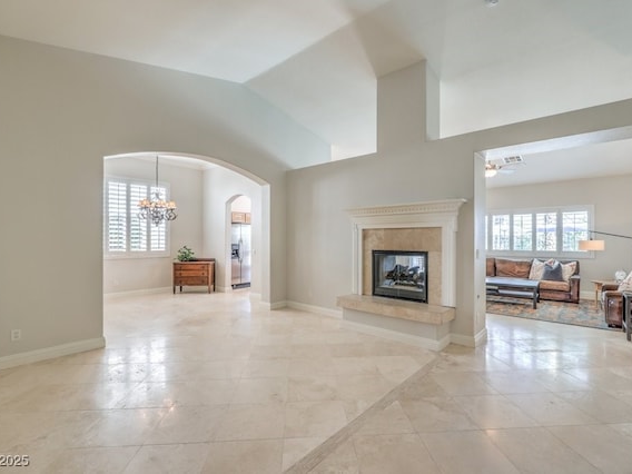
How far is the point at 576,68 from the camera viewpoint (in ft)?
13.5

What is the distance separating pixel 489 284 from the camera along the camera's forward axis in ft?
21.5

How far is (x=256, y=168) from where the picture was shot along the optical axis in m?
5.80

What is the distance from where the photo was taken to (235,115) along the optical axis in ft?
18.0

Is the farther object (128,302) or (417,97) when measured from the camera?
(128,302)

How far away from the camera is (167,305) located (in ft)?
21.2

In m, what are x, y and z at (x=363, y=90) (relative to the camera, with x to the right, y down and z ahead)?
(0.80, -2.47, 5.23)

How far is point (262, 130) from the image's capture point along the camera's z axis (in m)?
5.91

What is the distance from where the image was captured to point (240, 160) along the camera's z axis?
5.56 meters

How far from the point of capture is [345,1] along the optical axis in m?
3.50

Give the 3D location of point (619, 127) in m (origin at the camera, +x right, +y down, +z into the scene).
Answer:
(3.01, -1.09, 3.03)

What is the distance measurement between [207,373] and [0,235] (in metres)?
2.67

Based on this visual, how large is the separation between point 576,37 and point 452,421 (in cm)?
442

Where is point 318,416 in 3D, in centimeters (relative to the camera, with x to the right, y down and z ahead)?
(2, 137, 237)

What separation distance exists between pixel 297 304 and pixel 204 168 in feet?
16.3

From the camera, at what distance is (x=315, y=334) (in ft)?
14.6

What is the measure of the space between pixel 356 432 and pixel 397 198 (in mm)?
3236

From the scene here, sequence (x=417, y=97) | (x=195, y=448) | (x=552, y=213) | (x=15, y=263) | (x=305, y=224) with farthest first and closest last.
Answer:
(x=552, y=213) > (x=305, y=224) > (x=417, y=97) > (x=15, y=263) > (x=195, y=448)

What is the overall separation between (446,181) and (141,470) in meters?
4.15

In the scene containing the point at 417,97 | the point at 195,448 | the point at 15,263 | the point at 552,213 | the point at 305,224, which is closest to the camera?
the point at 195,448

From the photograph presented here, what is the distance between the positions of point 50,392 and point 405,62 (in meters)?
5.56

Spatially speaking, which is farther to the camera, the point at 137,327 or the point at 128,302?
the point at 128,302

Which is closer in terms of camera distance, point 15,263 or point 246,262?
point 15,263
